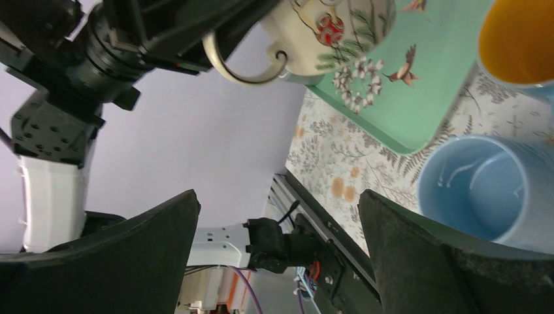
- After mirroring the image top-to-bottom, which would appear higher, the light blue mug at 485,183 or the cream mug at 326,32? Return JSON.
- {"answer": "the light blue mug"}
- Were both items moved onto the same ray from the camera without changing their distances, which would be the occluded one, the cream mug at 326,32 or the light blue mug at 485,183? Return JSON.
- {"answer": "the light blue mug"}
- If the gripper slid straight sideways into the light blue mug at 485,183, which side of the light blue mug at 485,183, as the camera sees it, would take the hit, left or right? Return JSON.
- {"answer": "left"}
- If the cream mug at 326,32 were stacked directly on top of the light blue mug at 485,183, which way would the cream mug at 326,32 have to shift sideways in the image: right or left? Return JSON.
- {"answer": "right"}
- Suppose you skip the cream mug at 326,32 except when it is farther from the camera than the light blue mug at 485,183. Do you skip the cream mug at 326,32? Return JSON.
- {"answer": "yes"}
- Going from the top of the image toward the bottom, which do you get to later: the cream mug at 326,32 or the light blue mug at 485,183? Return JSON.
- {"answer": "the light blue mug"}
